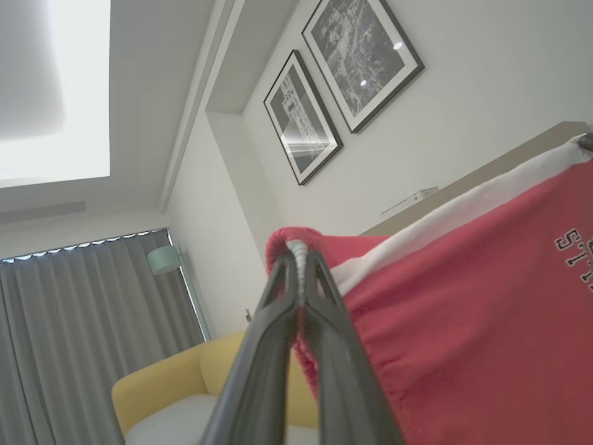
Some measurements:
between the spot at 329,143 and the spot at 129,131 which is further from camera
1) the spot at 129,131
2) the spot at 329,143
1) the spot at 129,131
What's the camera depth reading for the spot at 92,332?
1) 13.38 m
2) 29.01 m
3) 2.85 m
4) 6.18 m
3) 2.85 m
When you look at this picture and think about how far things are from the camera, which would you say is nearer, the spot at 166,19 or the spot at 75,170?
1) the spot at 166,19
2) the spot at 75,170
1) the spot at 166,19
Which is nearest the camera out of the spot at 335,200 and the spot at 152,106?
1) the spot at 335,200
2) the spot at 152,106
1) the spot at 335,200
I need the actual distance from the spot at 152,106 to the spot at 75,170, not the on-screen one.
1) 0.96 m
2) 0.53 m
1) 0.96 m
